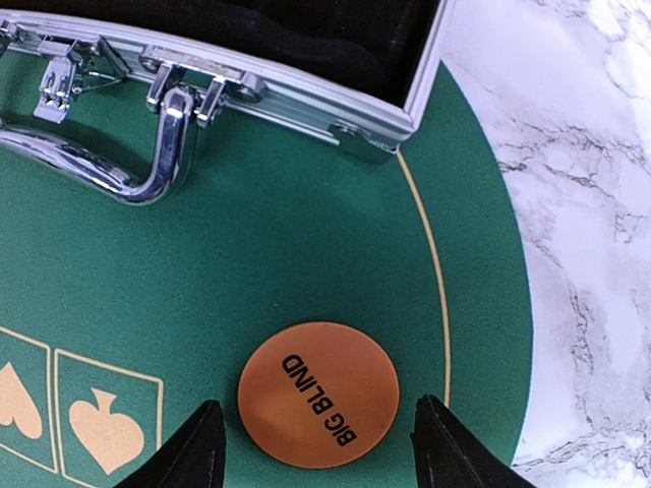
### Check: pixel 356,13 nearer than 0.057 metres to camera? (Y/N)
N

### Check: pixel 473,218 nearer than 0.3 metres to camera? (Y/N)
Y

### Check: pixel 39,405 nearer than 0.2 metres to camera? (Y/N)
Y

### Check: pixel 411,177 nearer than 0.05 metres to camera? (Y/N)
N

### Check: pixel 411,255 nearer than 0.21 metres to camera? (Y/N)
Y

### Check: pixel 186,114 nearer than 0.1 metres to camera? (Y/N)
Y

